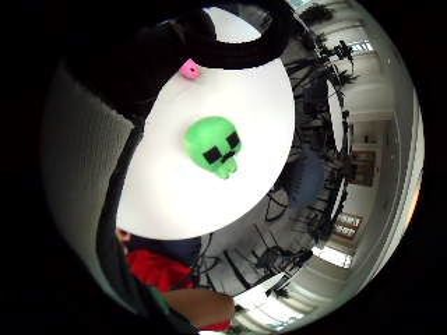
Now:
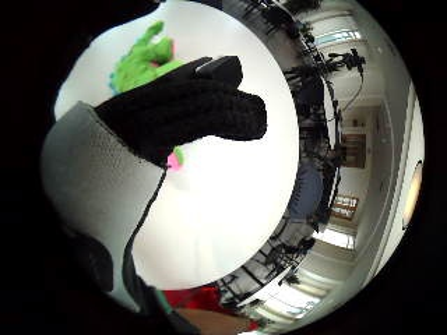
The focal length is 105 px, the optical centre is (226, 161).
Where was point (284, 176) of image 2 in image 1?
[277, 134]
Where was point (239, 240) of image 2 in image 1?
[230, 180]
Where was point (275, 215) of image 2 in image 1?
[269, 171]
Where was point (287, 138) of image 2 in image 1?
[279, 106]
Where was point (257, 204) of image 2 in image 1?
[250, 146]
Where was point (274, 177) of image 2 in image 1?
[267, 130]
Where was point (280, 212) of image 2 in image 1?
[274, 171]
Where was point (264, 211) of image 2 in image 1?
[257, 157]
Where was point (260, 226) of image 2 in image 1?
[253, 174]
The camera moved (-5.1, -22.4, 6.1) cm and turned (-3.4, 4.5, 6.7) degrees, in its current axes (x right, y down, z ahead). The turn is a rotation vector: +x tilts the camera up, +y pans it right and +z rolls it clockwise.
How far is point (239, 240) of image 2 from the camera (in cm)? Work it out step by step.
Match in image 1: (230, 180)
Lens distortion: too large to triangulate
Estimated depth ≈ 30.1 cm
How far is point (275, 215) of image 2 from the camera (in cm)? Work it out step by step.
Match in image 1: (269, 171)
Lens distortion: too large to triangulate
Estimated depth ≈ 37.3 cm
